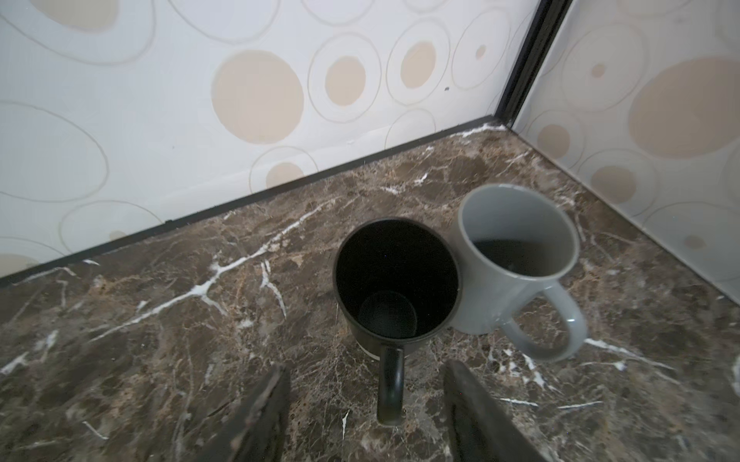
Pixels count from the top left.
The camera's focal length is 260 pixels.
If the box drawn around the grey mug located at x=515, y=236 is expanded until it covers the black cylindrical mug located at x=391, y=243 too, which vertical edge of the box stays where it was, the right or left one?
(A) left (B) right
(B) right
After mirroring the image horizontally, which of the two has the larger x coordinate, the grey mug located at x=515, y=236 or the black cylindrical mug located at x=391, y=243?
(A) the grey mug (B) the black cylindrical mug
(B) the black cylindrical mug
